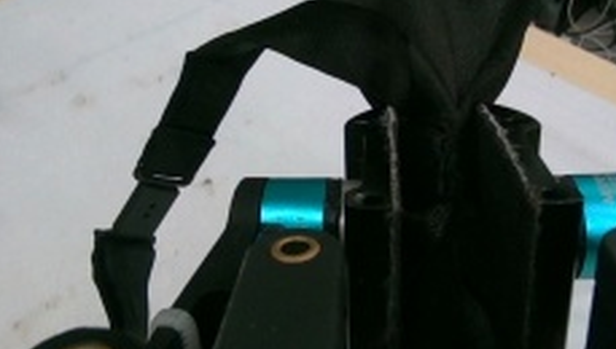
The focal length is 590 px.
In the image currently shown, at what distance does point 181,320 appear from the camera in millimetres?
71

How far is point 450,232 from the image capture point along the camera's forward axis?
0.09 meters

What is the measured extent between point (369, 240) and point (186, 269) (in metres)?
0.25

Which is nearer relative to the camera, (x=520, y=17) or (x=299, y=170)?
(x=520, y=17)

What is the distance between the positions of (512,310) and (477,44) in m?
0.05

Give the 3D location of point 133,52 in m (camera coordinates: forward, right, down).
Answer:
(0.459, -0.132, -0.094)

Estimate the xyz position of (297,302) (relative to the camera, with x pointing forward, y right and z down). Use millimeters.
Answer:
(61, -1, 13)

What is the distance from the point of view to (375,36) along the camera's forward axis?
0.316ft

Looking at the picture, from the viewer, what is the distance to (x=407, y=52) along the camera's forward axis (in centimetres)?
9.6

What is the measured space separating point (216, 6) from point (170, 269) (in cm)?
26.7

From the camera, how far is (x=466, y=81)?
0.328 feet

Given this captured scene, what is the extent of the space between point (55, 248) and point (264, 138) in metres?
0.13

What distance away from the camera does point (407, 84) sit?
98 mm

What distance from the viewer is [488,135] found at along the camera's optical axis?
0.301ft

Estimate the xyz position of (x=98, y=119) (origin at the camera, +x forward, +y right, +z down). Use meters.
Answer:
(0.406, -0.138, -0.038)

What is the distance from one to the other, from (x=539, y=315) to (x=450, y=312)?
0.01 metres

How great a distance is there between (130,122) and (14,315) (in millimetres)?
143

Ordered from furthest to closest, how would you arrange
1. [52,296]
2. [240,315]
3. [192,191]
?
1. [192,191]
2. [52,296]
3. [240,315]

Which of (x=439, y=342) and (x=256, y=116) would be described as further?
(x=256, y=116)

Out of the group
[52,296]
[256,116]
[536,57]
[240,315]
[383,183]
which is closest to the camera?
[240,315]

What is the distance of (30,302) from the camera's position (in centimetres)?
31.2

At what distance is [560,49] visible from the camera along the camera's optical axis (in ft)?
1.47

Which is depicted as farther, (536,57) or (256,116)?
(536,57)
